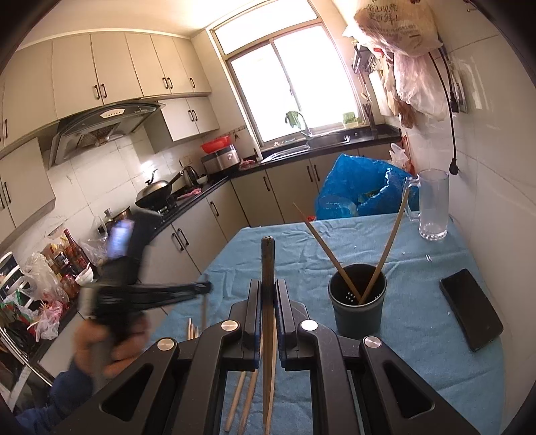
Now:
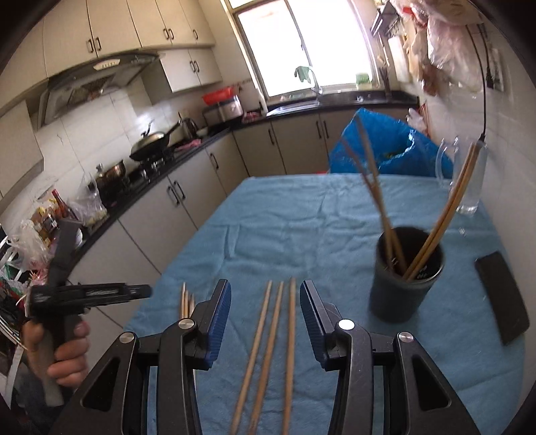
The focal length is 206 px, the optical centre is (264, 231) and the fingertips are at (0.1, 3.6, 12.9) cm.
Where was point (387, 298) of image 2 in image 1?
[346, 322]
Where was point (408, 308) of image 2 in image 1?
[366, 327]
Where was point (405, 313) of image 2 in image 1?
[364, 332]
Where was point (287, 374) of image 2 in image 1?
[270, 382]
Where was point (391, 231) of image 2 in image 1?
[342, 269]
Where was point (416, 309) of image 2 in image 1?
[377, 329]
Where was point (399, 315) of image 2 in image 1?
[359, 333]
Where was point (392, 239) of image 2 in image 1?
[344, 276]
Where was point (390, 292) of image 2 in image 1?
[347, 316]
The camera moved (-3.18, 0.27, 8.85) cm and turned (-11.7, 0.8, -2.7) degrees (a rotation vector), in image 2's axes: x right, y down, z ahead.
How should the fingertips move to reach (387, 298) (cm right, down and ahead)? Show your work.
Same point in image 1: (346, 322)
Lens distortion: too large to triangulate
Estimated depth ~ 18.5 cm
Right of the camera ~ 13.3 cm
Down from the camera ~ 7.3 cm
From the fingertips = (right, down, depth) - fingertips = (13.3, 7.3, 18.5) - (0.1, 3.6, 12.9) = (13.2, 3.7, 5.6) cm
Between the fingers? no
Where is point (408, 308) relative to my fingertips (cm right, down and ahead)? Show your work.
Same point in image 1: (366, 327)
Lens distortion: too large to triangulate
Estimated depth ~ 17.3 cm
Right of the camera ~ 15.8 cm
Down from the camera ~ 8.4 cm
From the fingertips = (right, down, depth) - fingertips = (15.8, 8.4, 17.3) - (0.1, 3.6, 12.9) = (15.7, 4.8, 4.4) cm
Between the fingers? no
